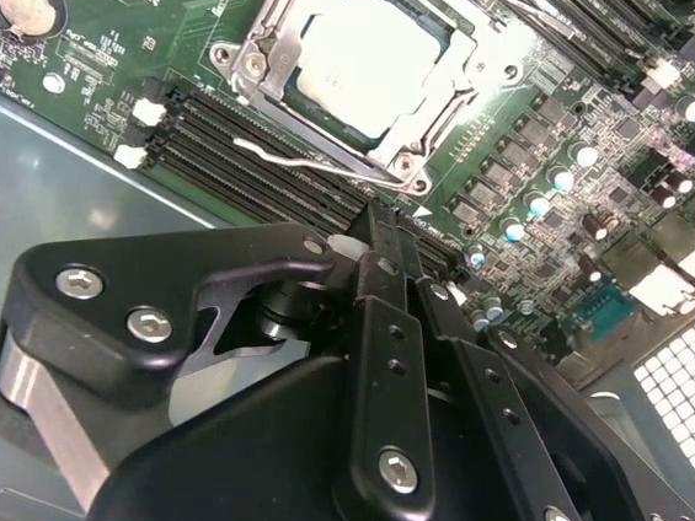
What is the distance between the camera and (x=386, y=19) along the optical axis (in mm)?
168

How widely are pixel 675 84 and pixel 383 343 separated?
0.172 metres

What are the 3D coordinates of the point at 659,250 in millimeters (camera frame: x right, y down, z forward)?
(131, -4, 202)

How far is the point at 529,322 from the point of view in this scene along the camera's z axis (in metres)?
0.244

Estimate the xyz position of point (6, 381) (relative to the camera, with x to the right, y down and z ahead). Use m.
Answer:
(-0.051, 0.018, 0.073)

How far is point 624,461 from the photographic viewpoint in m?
0.089

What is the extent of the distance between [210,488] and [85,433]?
2.0 cm

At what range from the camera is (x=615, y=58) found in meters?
0.176

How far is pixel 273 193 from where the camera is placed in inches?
8.24

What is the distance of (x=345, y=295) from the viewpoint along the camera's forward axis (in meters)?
0.113

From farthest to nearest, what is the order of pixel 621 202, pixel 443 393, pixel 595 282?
pixel 595 282
pixel 621 202
pixel 443 393

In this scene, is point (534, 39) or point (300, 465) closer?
point (300, 465)

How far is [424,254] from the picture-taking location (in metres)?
0.223

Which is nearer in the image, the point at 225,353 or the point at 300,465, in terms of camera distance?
the point at 300,465

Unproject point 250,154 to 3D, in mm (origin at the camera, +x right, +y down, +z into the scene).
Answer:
(-40, -44, 201)

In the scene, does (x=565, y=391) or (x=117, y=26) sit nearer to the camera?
(x=565, y=391)

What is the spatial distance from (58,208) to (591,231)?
0.759 ft

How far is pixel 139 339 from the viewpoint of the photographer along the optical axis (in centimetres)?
6.7

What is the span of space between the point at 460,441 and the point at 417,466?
0.066 ft

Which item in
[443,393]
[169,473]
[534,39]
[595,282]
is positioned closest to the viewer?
[169,473]

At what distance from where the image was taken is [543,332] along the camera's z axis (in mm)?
245

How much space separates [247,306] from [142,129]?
0.112 m
